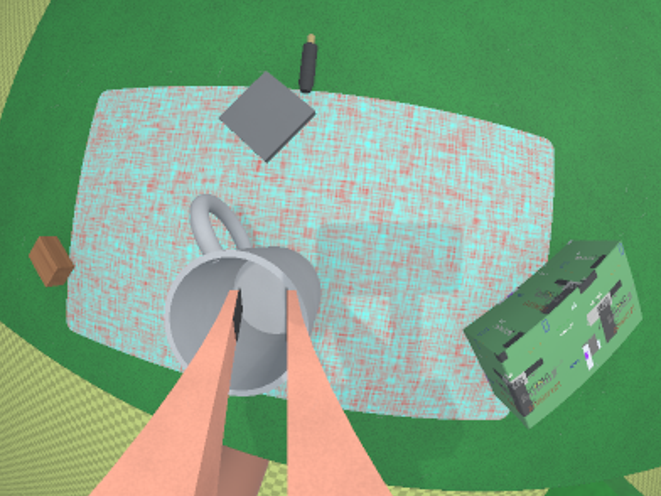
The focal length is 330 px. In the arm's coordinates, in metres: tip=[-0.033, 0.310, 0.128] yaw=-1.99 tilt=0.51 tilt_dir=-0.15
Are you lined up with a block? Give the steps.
Block: at (51, 260)
Where the gripper would land: (295, 274)
Gap right in the picture ≈ -0.212 m
Gap up in the picture ≈ 0.007 m
Picture right, in the arm's axes = (cos(yaw), sin(yaw)) = (cos(-1.99), sin(-1.99)) = (-0.407, -0.913)
Picture up, in the arm's axes = (-sin(yaw), cos(yaw)) = (0.913, -0.407)
Move = gap right × picture right + gap up × picture up = -0.212 × (-0.407, -0.913) + 0.007 × (0.913, -0.407) = (0.093, 0.191) m
Goal = tip + move = (-0.033, 0.310) + (0.093, 0.191) = (0.060, 0.501) m
Length of the move = √(0.093² + 0.191²) = 0.212 m
Lined up (within 0.02 m)? 0.212 ≥ 0.02, so no
